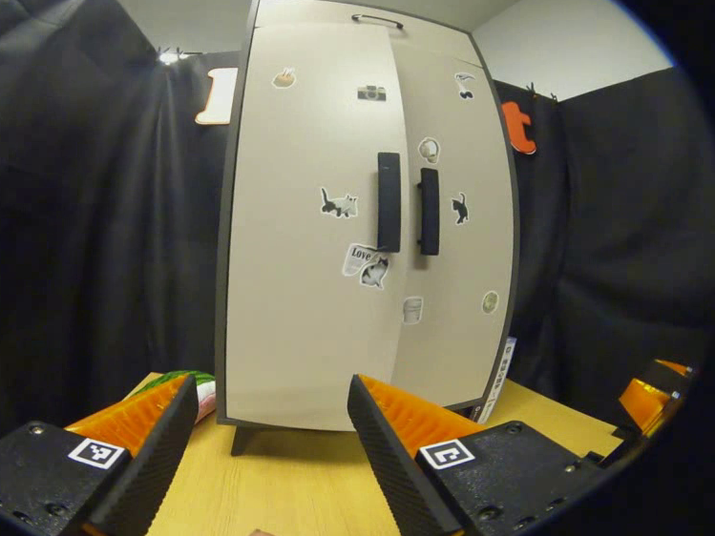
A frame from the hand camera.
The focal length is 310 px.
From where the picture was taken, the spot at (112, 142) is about 550 millimetres away.
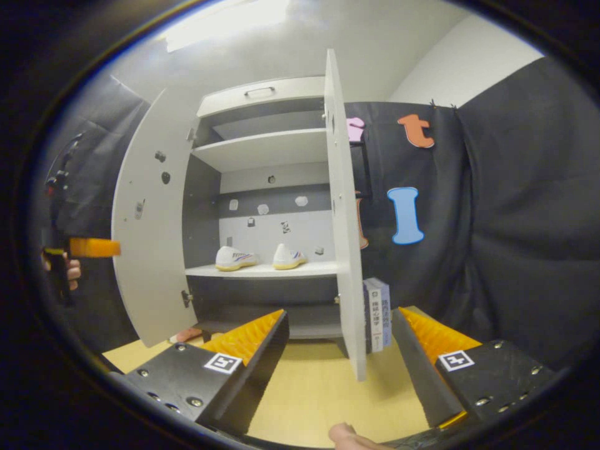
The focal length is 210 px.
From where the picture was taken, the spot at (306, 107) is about 607 millimetres away.
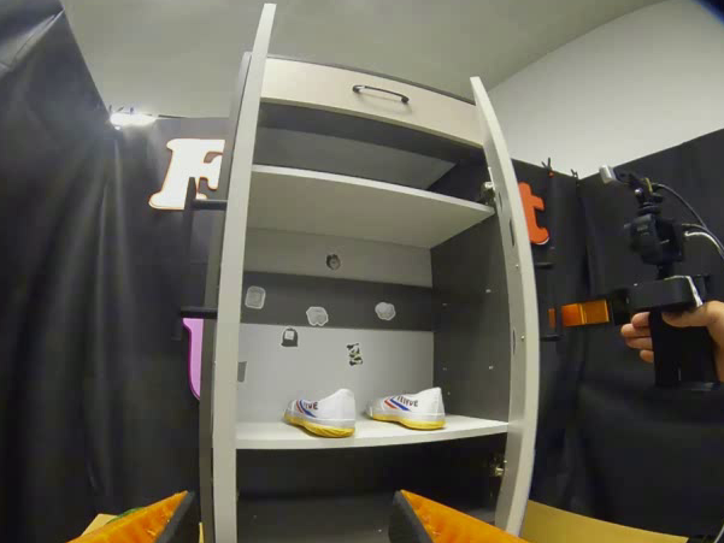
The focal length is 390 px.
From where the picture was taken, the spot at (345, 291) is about 790 millimetres away.
